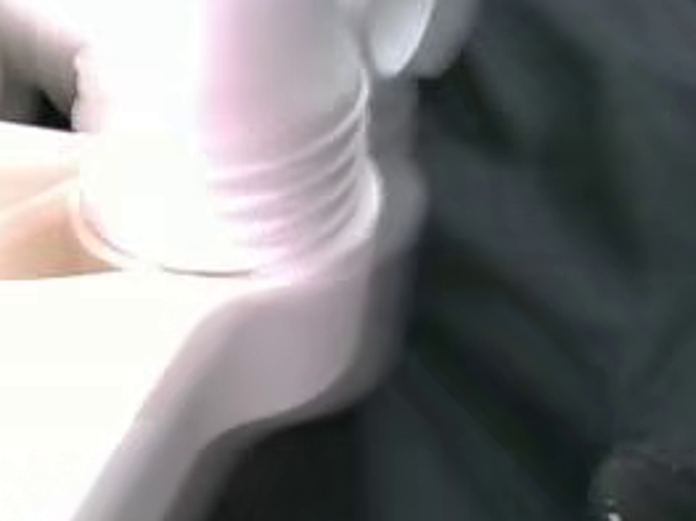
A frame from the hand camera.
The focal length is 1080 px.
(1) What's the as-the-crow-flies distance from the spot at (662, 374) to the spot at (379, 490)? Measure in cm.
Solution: About 7.8cm apart.
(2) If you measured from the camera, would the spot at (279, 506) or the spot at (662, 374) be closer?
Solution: That would be the spot at (279, 506).
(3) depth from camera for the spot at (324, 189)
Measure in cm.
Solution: Close to 22.2cm.
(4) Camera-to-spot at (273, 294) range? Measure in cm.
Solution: That's 22.3cm.
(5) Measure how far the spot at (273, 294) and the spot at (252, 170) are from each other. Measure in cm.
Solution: About 2.6cm, straight-line.
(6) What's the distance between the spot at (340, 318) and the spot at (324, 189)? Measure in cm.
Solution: It comes to 3.1cm.
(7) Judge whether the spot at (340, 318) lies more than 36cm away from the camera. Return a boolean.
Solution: False
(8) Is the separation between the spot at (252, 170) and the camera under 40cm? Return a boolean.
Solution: True
